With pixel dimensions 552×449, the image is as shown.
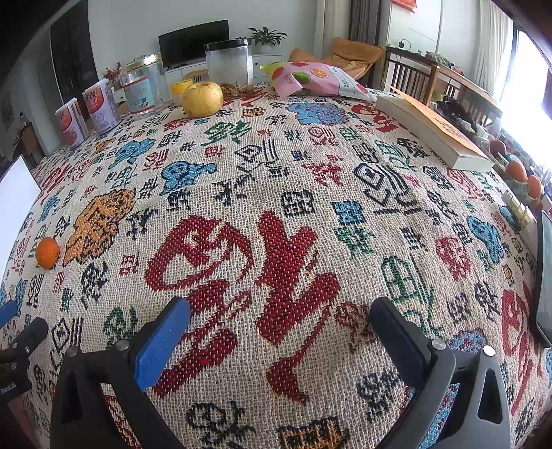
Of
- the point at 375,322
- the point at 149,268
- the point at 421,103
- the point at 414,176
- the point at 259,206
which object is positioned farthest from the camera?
the point at 421,103

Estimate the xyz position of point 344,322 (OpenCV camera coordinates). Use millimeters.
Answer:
(35, 46, 105)

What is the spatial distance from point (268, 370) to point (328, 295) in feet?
0.174

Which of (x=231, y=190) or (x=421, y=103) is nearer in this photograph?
(x=231, y=190)

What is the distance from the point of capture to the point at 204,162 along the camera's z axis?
0.633ft

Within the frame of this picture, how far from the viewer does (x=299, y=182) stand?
15.7cm

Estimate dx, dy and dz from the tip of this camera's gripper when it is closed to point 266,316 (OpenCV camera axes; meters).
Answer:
(-0.008, 0.005, -0.021)

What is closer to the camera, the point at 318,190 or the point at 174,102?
the point at 318,190

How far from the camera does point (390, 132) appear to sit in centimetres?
24.0

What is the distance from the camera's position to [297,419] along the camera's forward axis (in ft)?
0.245

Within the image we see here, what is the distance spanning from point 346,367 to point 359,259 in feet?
0.215

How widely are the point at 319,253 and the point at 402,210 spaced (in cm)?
8.7

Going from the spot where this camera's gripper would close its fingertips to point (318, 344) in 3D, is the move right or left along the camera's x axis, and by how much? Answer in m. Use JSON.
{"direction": "right", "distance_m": 0.019}

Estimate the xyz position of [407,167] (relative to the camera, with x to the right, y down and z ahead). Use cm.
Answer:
(14.1, -7.6, 19.3)

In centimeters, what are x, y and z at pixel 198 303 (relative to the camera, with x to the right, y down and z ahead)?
(-4.6, 3.7, 11.2)

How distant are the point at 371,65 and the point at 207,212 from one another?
2.241m

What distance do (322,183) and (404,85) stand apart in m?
2.093

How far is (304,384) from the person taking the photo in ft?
0.283

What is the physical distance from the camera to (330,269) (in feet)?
0.406

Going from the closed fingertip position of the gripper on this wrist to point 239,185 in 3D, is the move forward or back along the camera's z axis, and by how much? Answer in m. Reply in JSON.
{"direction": "forward", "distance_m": 0.026}

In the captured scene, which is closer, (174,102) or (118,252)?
(118,252)

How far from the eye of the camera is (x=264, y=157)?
0.636 ft

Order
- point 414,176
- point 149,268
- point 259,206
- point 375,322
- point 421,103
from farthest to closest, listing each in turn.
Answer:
point 421,103 > point 414,176 > point 259,206 > point 149,268 > point 375,322

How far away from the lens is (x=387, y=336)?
0.083 m

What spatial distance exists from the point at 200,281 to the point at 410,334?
0.372 ft

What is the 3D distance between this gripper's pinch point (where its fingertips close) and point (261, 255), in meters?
0.028

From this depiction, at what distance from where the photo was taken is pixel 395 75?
135.5cm
